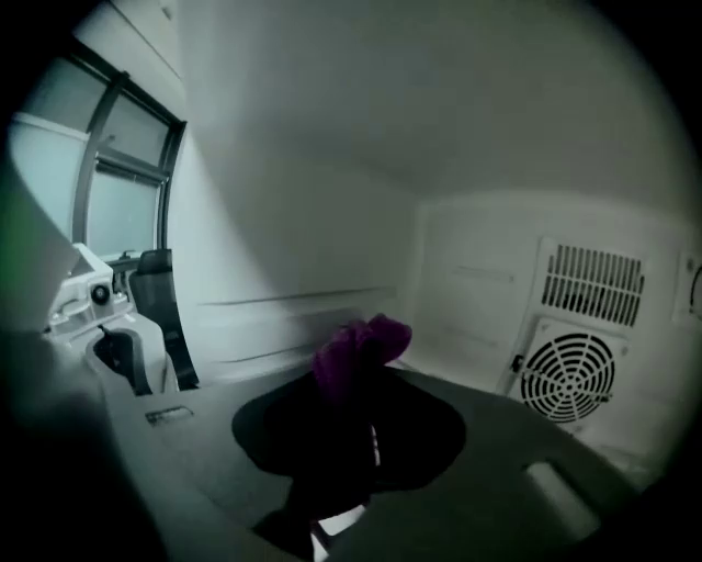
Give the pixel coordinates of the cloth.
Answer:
(358, 355)

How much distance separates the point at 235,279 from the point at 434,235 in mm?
160

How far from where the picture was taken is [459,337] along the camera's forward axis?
0.438 feet

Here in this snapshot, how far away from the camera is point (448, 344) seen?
0.465ft

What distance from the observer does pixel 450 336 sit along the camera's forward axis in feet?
0.458

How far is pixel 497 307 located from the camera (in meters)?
0.107

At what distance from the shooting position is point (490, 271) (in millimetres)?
109

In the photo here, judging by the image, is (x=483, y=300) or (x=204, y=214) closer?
(x=204, y=214)

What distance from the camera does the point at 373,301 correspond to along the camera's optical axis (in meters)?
0.141

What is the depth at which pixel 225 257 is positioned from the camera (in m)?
0.075

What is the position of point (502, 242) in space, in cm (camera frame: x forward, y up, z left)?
(9.9, 3.1, -11.7)

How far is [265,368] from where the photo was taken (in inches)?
3.98

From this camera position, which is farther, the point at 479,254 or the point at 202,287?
the point at 479,254

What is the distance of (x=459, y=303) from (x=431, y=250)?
0.054 metres

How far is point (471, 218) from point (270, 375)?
0.199 meters

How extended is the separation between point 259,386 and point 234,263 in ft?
0.289

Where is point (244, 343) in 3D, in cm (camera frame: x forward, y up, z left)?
(9.0, -3.8, 6.7)

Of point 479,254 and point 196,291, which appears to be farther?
point 479,254
